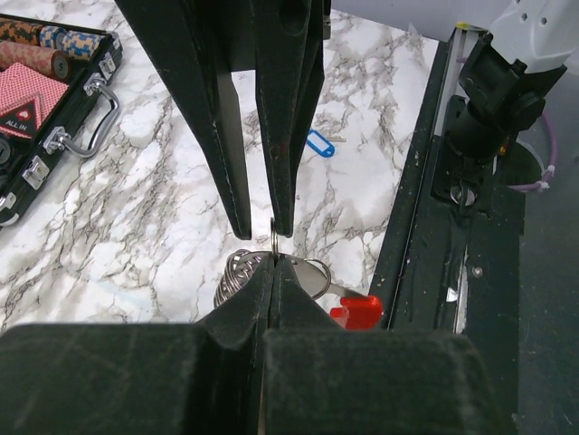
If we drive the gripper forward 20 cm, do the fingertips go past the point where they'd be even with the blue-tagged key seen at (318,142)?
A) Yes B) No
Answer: B
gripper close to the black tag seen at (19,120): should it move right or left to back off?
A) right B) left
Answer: A
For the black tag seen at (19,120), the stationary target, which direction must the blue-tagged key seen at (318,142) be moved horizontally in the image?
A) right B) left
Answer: B
